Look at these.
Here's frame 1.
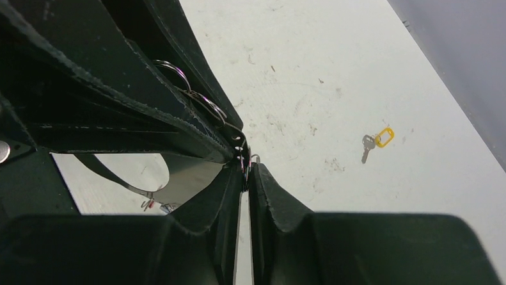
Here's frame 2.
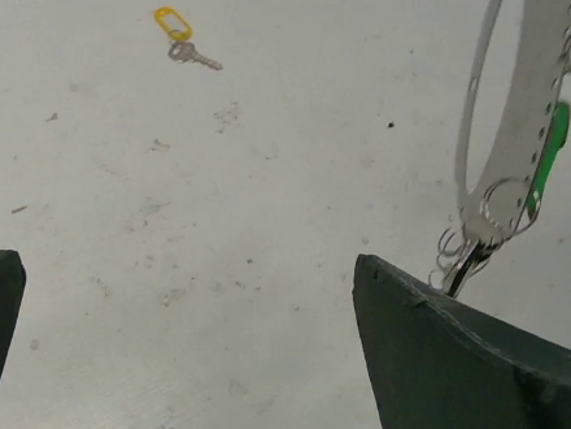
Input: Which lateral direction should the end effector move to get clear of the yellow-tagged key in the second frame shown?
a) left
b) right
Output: b) right
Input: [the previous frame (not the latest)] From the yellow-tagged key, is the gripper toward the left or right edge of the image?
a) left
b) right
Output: a) left
